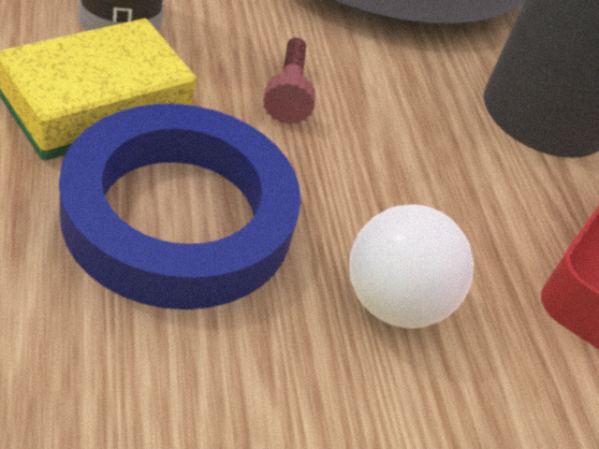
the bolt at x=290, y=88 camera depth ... 19 in
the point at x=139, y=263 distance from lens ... 15 in
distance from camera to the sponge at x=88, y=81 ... 17 in
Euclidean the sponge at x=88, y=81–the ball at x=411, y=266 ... 8 in
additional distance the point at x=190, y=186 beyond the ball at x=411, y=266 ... 3 in
